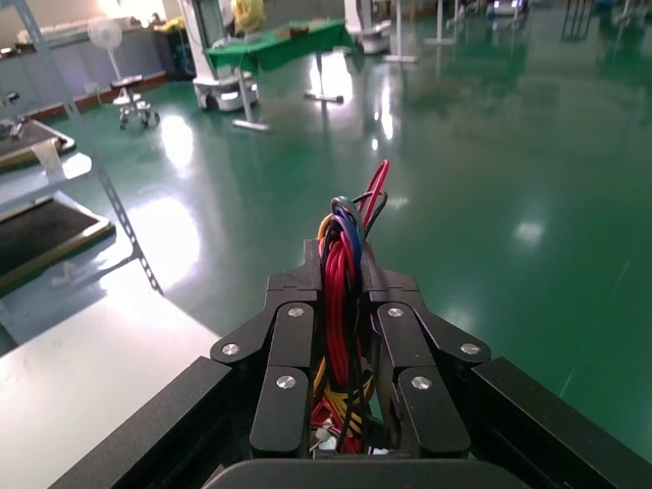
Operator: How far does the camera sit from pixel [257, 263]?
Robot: Approx. 7.2 ft.
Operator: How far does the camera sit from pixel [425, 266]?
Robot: Approx. 6.5 ft.
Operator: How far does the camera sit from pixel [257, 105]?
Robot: Approx. 14.5 ft.
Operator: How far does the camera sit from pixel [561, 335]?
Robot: Approx. 5.1 ft.
